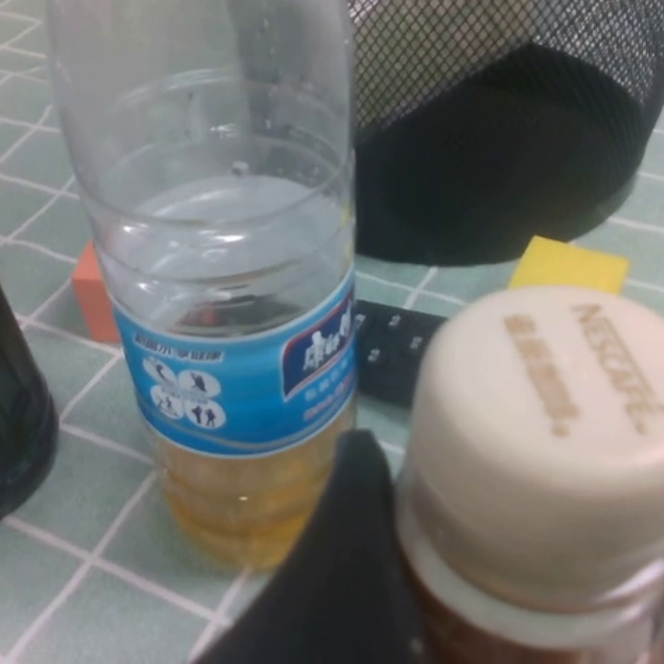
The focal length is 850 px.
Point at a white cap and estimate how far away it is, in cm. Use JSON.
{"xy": [571, 411], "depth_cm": 7.9}
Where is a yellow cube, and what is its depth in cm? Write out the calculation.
Location: (551, 262)
Edge pixels: (520, 261), (628, 267)
Size in pixels = √((628 − 520)² + (267 − 261)²) = 108 px
Real size ≈ 4.0 cm
Depth = focal length × real size / size in pixels = 850 × 4.0 / 108 = 31.5 cm
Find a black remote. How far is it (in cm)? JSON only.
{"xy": [393, 334], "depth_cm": 33.6}
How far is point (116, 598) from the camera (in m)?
0.281
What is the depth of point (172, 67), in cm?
16.9
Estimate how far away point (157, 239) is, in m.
0.189
